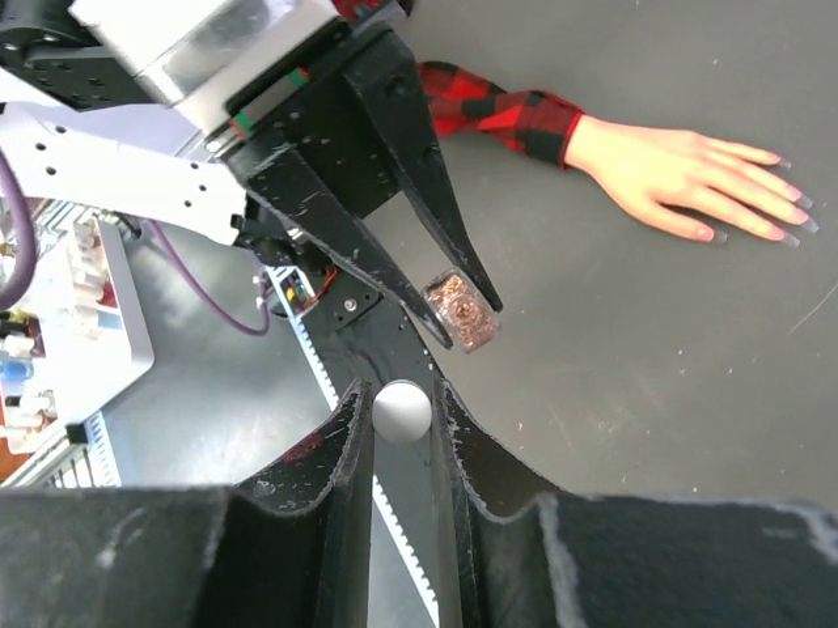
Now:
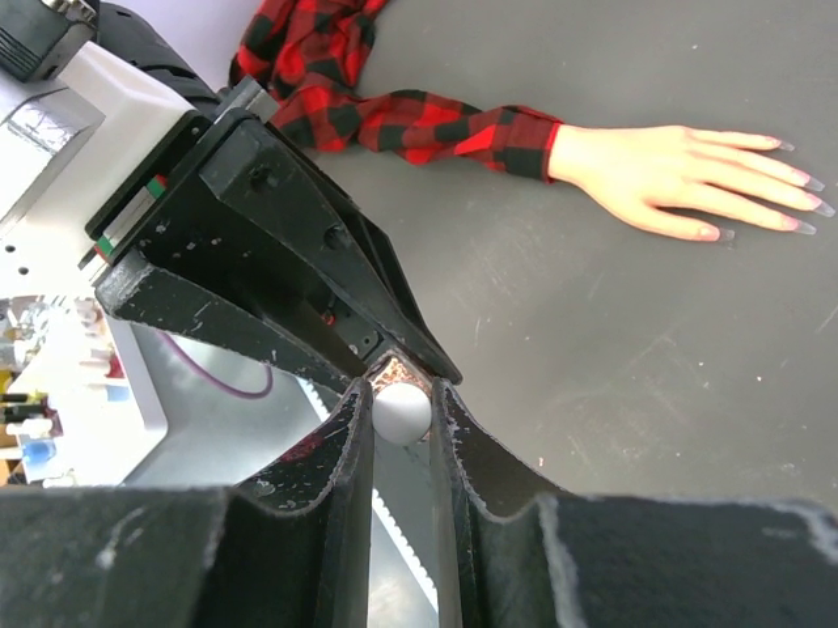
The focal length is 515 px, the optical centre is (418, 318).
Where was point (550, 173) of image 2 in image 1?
[566, 159]
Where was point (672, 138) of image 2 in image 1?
[683, 141]
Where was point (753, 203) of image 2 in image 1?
[748, 211]
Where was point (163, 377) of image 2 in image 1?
[153, 312]
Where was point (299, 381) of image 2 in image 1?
[294, 329]
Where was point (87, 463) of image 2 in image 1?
[66, 386]
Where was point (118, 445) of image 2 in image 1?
[102, 371]
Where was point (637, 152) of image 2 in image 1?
[650, 149]
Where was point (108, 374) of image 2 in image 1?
[100, 301]
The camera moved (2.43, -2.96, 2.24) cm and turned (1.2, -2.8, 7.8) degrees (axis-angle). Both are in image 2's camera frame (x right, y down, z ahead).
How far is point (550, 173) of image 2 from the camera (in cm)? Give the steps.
In image 1: (566, 159)
Lens distortion: small
Corrected for the turn = (566, 159) rotated by (-1.2, 2.8, -7.8) degrees = (570, 148)
Parallax in y = 148 - 173 = -25 px
Pixels from centre = 148 - 318 = -170 px
Depth = (focal length × move down - pixels from centre × move ahead) / parallax = (515 × (-2.96) - (-170) × 2.24) / (-25) = (-1524.4 - (-380.8)) / (-25) = -1143.6 / (-25) = 45.7 cm
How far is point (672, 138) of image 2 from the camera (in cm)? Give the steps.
In image 1: (683, 141)
Lens distortion: small
Corrected for the turn = (683, 141) rotated by (-1.2, 2.8, -7.8) degrees = (687, 112)
Parallax in y = 112 - 138 = -26 px
Pixels from centre = 112 - 318 = -206 px
Depth = (focal length × move down - pixels from centre × move ahead) / parallax = (515 × (-2.96) - (-206) × 2.24) / (-26) = (-1524.4 - (-461.44)) / (-26) = -1062.96 / (-26) = 40.9 cm
